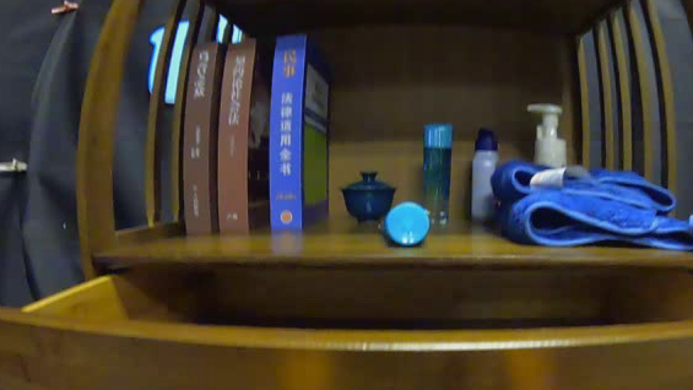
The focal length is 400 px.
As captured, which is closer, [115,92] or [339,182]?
[115,92]

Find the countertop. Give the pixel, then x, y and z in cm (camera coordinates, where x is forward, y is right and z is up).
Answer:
(315,250), at (28.8, -2.3, -4.5)

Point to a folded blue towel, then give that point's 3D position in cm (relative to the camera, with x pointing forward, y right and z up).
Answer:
(597,210), at (28.0, 20.0, -0.5)

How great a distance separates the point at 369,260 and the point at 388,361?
0.448 ft

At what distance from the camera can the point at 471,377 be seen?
117mm

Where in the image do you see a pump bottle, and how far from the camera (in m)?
(547, 136), 0.497 m

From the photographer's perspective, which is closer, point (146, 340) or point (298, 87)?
point (146, 340)

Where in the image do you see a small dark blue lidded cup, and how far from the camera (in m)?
(368,195), 0.508 m

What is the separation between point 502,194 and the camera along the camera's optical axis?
1.188ft

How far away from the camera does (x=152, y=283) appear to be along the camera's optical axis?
1.120ft

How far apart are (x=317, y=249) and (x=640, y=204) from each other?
27.3 cm

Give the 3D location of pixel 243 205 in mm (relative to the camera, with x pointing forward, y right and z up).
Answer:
(472, -123, -10)

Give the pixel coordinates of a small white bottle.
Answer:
(483, 175)

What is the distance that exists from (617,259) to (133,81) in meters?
1.246

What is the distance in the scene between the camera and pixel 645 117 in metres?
0.368

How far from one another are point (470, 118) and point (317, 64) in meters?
0.254

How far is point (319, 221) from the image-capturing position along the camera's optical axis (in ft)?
1.805

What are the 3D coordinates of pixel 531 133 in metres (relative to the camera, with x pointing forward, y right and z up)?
(0.590, 0.285, 0.126)

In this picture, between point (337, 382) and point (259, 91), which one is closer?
point (337, 382)

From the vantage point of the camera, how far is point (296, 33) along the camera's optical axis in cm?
66.9

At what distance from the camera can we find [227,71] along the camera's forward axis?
18.57 inches

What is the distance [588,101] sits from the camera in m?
0.543
